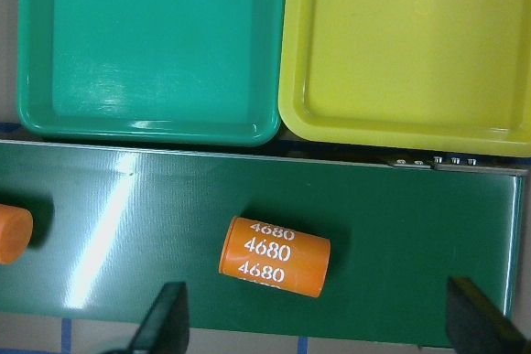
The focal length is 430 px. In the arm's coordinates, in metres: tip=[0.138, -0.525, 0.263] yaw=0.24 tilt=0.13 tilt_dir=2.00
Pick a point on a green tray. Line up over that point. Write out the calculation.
Green tray: at (151, 16)
Spot straight below the gripper: (304, 207)
Gap right in the picture ≈ -0.145 m
Gap up in the picture ≈ 0.182 m
Picture right, in the arm's axes = (cos(yaw), sin(yaw)) = (cos(0.24), sin(0.24)) = (0.971, 0.238)
Picture up, in the arm's axes = (-sin(yaw), cos(yaw)) = (-0.238, 0.971)
Move = gap right * picture right + gap up * picture up = -0.145 * (0.971, 0.238) + 0.182 * (-0.238, 0.971) = (-0.184, 0.142) m
New position = tip + move = (0.138, -0.525) + (-0.184, 0.142) = (-0.046, -0.383) m
Length of the move = sqrt((-0.184)^2 + 0.142^2) = 0.232 m
Lined up to begin with (within 0.02 m)? 0.232 >= 0.02, so no
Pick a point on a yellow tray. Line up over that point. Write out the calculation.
Yellow tray: at (428, 30)
Spot straight below the gripper: (304, 207)
Gap right in the picture ≈ 0.126 m
Gap up in the picture ≈ 0.160 m
Picture right, in the arm's axes = (cos(yaw), sin(yaw)) = (cos(0.24), sin(0.24)) = (0.971, 0.238)
Picture up, in the arm's axes = (-sin(yaw), cos(yaw)) = (-0.238, 0.971)
Move = gap right * picture right + gap up * picture up = 0.126 * (0.971, 0.238) + 0.160 * (-0.238, 0.971) = (0.084, 0.185) m
New position = tip + move = (0.138, -0.525) + (0.084, 0.185) = (0.222, -0.340) m
Length of the move = sqrt(0.084^2 + 0.185^2) = 0.203 m
Lined up to begin with (within 0.02 m)? 0.203 >= 0.02, so no
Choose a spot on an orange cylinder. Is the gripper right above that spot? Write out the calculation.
Orange cylinder: at (265, 254)
Spot straight below the gripper: (304, 207)
Gap right in the picture ≈ -0.032 m
Gap up in the picture ≈ -0.032 m
Picture right, in the arm's axes = (cos(yaw), sin(yaw)) = (cos(0.24), sin(0.24)) = (0.971, 0.238)
Picture up, in the arm's axes = (-sin(yaw), cos(yaw)) = (-0.238, 0.971)
Move = gap right * picture right + gap up * picture up = -0.032 * (0.971, 0.238) + (-0.032) * (-0.238, 0.971) = (-0.023, -0.039) m
New position = tip + move = (0.138, -0.525) + (-0.023, -0.039) = (0.115, -0.564) m
Length of the move = sqrt((-0.023)^2 + (-0.039)^2) = 0.045 m
Lined up (within 0.02 m)? 0.045 >= 0.02, so no
